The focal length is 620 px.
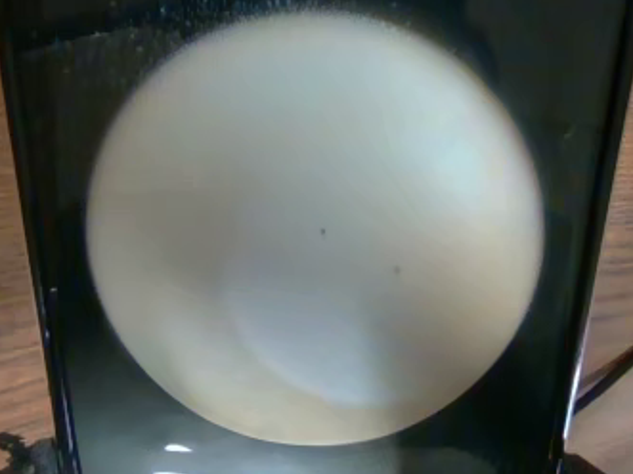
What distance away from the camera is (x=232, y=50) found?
0.071 meters

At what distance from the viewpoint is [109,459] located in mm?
87

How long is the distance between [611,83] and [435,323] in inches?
1.40

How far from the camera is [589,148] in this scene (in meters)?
0.074

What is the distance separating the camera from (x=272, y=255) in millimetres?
77

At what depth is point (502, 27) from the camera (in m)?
0.070

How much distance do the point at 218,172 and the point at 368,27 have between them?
0.024 meters

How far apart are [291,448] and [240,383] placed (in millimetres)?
13

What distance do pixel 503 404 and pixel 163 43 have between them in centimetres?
6.4

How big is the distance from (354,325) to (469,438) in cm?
2.5

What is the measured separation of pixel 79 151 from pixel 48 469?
4.6 cm

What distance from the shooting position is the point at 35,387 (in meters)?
0.151

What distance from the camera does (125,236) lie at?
0.076 meters

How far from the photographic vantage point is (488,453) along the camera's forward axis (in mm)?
87

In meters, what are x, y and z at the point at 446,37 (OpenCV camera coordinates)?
(0.015, -0.022, 0.070)

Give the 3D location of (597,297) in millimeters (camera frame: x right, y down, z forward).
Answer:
(104, 22, 227)

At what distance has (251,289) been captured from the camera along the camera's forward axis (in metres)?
0.078

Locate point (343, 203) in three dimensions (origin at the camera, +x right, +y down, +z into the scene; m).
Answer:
(0.003, -0.004, 0.075)
